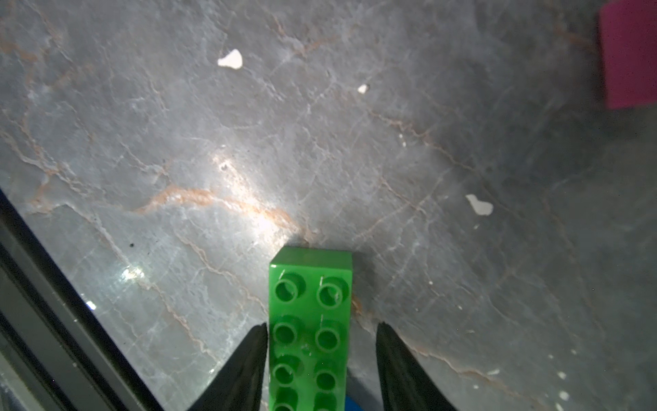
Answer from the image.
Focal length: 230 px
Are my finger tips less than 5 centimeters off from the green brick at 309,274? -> Yes.
